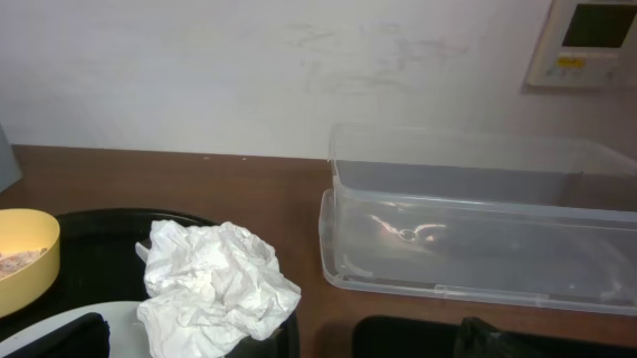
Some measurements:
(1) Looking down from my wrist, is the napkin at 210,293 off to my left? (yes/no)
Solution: Yes.
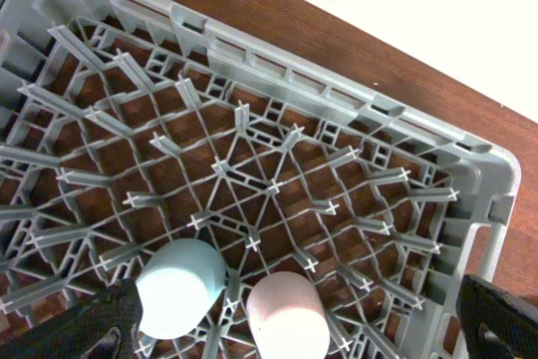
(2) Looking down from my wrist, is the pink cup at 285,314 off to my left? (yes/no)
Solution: Yes.
